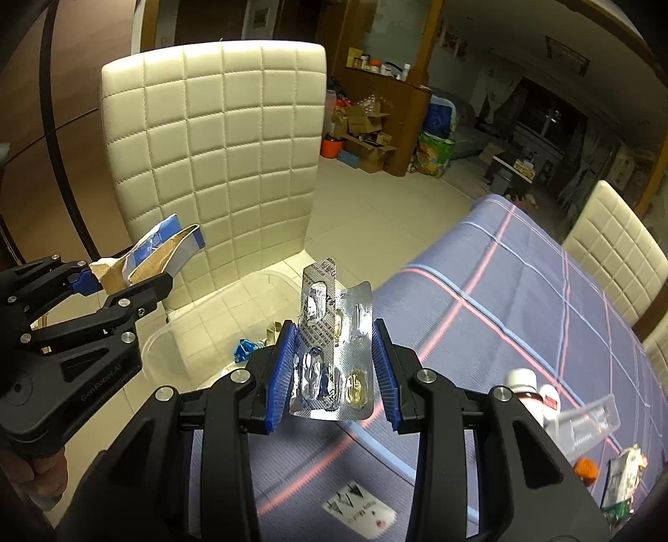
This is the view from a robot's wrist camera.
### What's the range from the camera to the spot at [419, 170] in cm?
~233.3 centimetres

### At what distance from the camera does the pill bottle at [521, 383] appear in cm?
~13.7 centimetres

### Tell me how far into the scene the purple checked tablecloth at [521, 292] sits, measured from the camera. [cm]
~25.9 centimetres

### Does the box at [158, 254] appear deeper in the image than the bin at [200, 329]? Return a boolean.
False

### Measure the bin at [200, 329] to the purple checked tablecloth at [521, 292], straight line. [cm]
~45.0 centimetres

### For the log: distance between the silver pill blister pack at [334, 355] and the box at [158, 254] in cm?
~12.5 centimetres

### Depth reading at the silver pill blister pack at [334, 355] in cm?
~10.1 centimetres

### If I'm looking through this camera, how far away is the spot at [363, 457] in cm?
~12.6 centimetres

